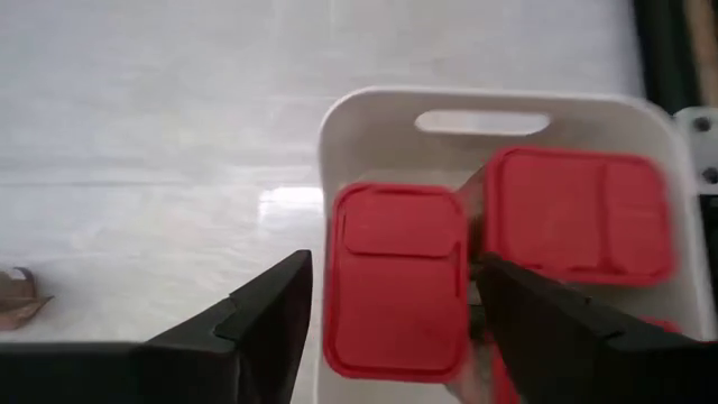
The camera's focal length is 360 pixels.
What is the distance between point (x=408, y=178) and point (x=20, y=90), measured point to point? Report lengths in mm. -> 255 mm
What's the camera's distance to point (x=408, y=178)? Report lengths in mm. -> About 212 mm.
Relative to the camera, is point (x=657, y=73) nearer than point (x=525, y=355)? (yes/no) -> no
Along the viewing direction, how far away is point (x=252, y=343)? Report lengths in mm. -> The camera is 64 mm from point (x=252, y=343).
